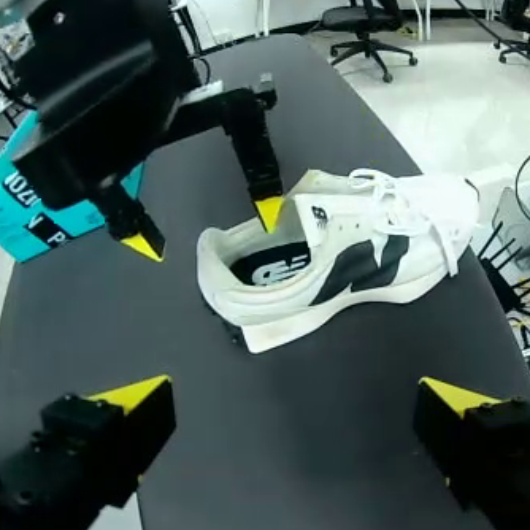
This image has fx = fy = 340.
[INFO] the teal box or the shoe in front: the shoe
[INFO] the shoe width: 13.0 cm
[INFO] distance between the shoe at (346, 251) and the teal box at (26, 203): 46.4 cm
